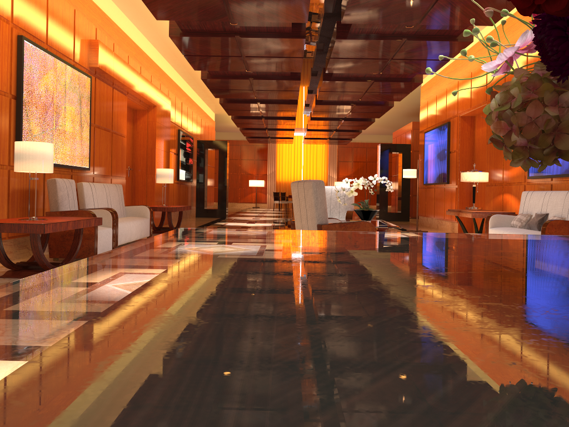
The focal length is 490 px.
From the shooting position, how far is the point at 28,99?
5770 millimetres

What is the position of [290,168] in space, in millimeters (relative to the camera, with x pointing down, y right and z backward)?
(-1422, 324, -27352)

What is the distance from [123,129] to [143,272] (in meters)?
9.26

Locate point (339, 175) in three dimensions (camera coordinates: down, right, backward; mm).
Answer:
(-1024, 3052, -27453)

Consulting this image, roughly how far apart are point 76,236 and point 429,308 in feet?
17.5

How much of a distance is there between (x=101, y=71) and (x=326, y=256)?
8.04 m

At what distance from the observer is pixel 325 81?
1069 centimetres

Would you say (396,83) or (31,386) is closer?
(31,386)

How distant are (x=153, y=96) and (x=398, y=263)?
10.7 meters

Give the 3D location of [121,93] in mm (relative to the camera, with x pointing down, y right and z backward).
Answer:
(-1857, -3027, -9139)

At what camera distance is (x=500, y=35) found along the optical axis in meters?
8.95

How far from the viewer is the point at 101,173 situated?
27.0 ft

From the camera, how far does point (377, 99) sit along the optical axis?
41.5 ft

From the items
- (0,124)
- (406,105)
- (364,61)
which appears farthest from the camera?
(406,105)

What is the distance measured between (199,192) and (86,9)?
8.76 m

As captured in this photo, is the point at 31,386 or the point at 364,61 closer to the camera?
the point at 31,386

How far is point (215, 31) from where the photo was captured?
7782 mm

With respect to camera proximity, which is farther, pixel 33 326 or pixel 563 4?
pixel 563 4

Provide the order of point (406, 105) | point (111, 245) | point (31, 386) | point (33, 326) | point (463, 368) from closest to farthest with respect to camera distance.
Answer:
1. point (31, 386)
2. point (463, 368)
3. point (33, 326)
4. point (111, 245)
5. point (406, 105)

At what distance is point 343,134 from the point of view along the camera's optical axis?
20.2 metres

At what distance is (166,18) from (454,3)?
12.8 feet

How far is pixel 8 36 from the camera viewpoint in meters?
5.43

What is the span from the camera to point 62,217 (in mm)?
5209
